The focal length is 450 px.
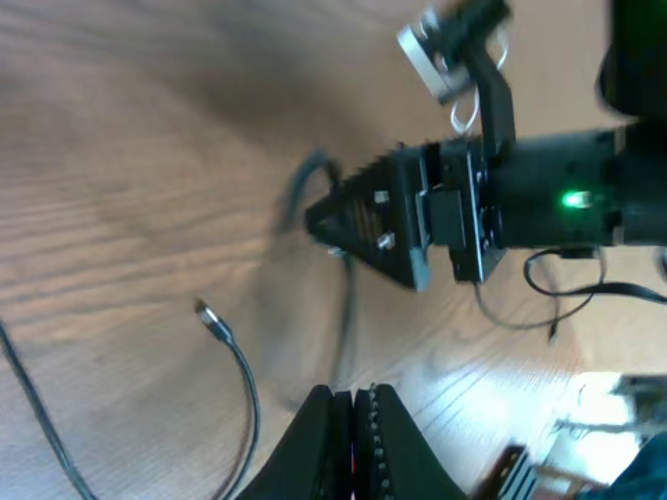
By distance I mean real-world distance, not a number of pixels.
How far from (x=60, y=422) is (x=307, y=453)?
290 millimetres

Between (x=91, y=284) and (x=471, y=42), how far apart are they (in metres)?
0.28

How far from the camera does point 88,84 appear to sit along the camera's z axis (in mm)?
338

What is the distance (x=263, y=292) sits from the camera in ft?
1.34

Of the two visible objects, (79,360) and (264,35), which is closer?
(79,360)

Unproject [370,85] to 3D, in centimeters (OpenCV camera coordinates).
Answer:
(4.8, -21.1, 57.8)

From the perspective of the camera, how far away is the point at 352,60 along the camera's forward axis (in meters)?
0.56

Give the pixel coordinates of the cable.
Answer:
(343,327)

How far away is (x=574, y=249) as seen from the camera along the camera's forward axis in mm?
230

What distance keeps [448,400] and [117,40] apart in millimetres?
518

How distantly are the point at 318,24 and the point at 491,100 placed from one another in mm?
371

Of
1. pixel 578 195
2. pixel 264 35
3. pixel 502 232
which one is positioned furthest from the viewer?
pixel 264 35

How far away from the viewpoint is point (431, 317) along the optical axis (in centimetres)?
57.5

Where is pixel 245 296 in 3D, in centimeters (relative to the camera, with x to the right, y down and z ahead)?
(-7.6, 4.0, 39.5)

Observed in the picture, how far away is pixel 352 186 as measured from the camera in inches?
9.03

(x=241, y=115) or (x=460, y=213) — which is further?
(x=241, y=115)

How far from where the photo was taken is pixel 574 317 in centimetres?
89.2

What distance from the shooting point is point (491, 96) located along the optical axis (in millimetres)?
226
